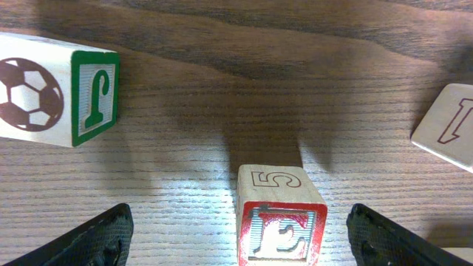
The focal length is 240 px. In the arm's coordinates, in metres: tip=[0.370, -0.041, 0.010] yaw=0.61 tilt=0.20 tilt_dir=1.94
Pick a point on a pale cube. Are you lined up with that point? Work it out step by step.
Pale cube: pixel (452, 128)
Spot straight below the gripper: (236, 218)
Offset right in the image ≈ 0.083 m
Offset up in the image ≈ 0.037 m
Image right, in the arm's axes = (cos(yaw), sin(yaw)) = (cos(0.61), sin(0.61)) = (0.820, 0.573)
Image up, in the arm's axes = (-sin(yaw), cos(yaw)) = (-0.573, 0.820)
Move = offset right × image right + offset up × image up = 0.083 × (0.820, 0.573) + 0.037 × (-0.573, 0.820) = (0.047, 0.078) m
Target = tip + move = (0.370, -0.041) + (0.047, 0.078) = (0.417, 0.037) m
Length of the move = √(0.047² + 0.078²) = 0.091 m
Lined up (within 0.02 m)? 0.091 ≥ 0.02, so no
